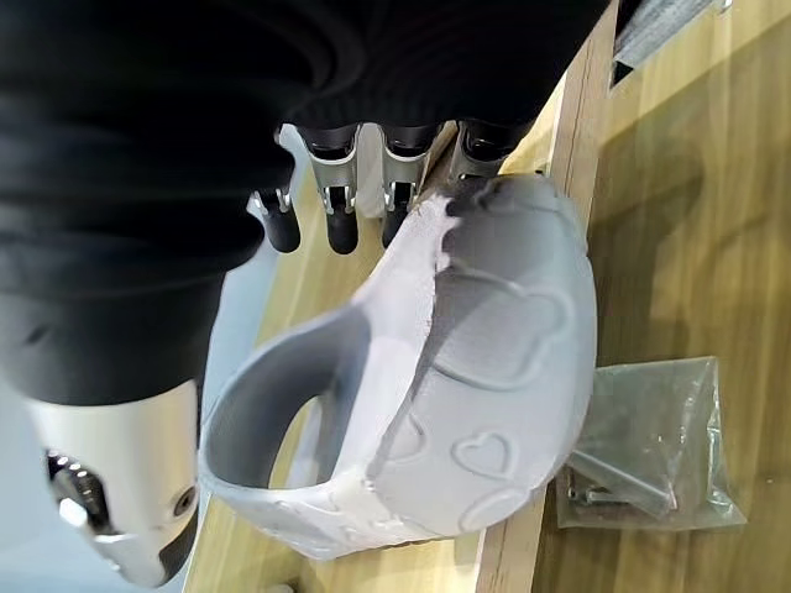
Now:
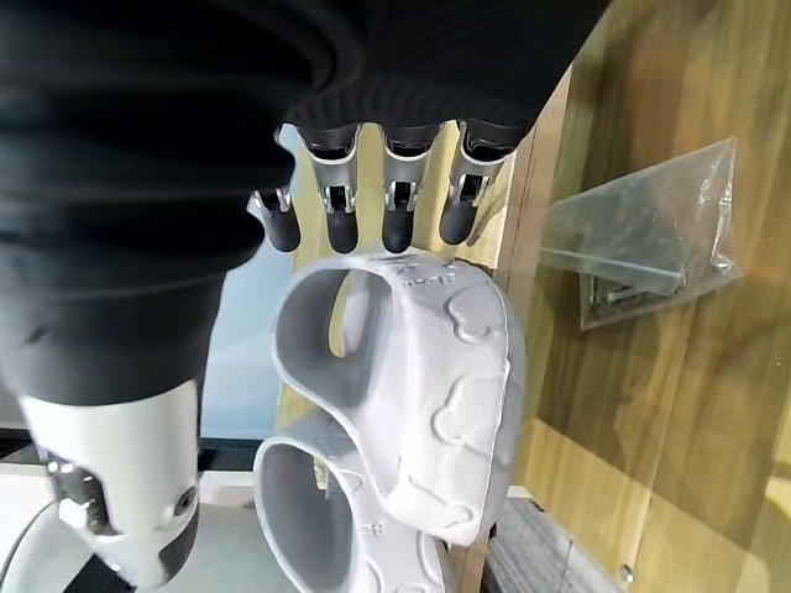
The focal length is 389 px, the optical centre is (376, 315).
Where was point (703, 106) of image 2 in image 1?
[677, 316]
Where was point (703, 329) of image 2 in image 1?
[701, 571]
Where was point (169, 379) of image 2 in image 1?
on the gripper
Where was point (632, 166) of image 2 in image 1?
[605, 351]
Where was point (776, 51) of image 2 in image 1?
[754, 278]
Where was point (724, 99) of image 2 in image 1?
[700, 314]
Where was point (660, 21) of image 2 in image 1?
[626, 225]
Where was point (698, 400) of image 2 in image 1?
out of view
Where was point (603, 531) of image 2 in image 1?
out of view
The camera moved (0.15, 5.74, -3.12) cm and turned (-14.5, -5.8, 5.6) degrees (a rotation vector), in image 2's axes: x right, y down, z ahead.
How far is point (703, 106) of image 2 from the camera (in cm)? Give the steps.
Same point in image 1: (677, 316)
Lens distortion: small
Corrected for the turn = (677, 316) rotated by (14.5, 5.8, -5.6) degrees = (755, 175)
Disparity in y = 175 - 106 = 69 px
Pixels from centre = 175 - 315 = -140 px
Depth = (focal length * move down - pixels from centre * move ahead) / disparity = (389 * 5.74 - (-140) * (-3.12)) / 69 = (2232.86 - 436.8) / 69 = 1796.06 / 69 = 26.0 cm
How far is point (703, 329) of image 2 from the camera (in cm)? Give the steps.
Same point in image 1: (701, 571)
Lens distortion: small
Corrected for the turn = (701, 571) rotated by (14.5, 5.8, -5.6) degrees = (748, 432)
Disparity in y = 432 - 329 = 103 px
Pixels from centre = 432 - 315 = 117 px
Depth = (focal length * move down - pixels from centre * move ahead) / disparity = (389 * 5.74 - 117 * (-3.12)) / 103 = (2232.86 - (-365.04)) / 103 = 2597.9 / 103 = 25.2 cm
